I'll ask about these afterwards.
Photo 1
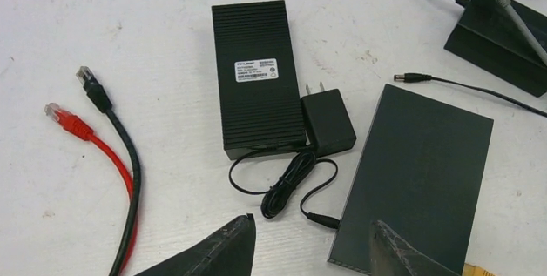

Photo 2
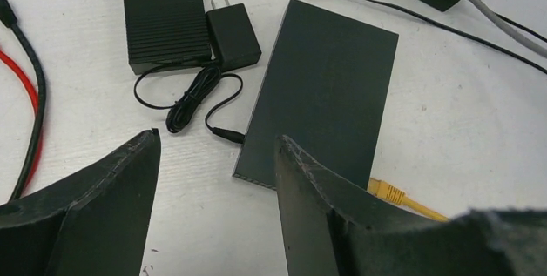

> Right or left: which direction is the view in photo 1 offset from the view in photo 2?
left
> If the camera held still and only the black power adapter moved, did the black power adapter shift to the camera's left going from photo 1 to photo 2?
yes
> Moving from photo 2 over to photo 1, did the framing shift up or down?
up
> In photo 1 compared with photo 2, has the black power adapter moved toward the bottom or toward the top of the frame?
toward the bottom
